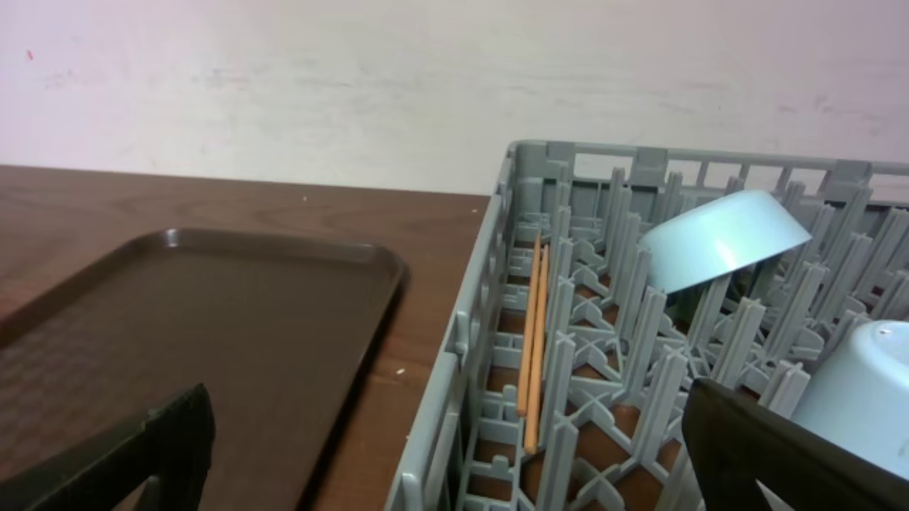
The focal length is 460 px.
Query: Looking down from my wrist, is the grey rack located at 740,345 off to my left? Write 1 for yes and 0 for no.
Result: 0
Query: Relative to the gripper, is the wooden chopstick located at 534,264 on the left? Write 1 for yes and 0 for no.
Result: 0
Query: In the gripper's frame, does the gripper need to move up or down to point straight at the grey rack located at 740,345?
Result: down
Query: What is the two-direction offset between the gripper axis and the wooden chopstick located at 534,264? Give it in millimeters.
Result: 75 to the right; 113 down
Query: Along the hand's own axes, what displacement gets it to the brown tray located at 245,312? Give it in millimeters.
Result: 179 to the left; 140 down; 266 forward
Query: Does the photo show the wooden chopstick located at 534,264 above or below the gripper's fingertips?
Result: above
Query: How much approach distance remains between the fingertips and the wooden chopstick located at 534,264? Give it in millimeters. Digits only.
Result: 308
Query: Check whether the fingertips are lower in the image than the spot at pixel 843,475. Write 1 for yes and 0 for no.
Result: 0
